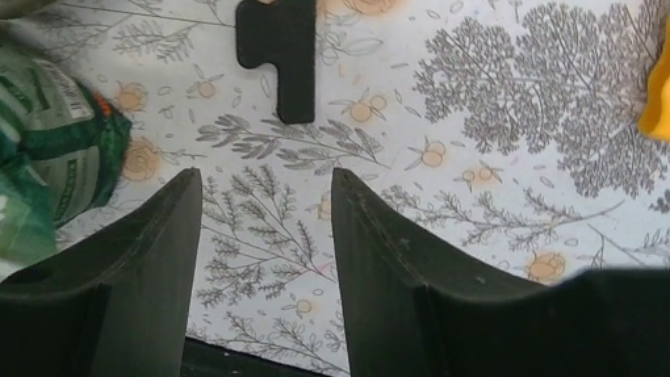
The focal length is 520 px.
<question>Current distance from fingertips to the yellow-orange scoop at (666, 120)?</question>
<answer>Close to 8.5 in.</answer>
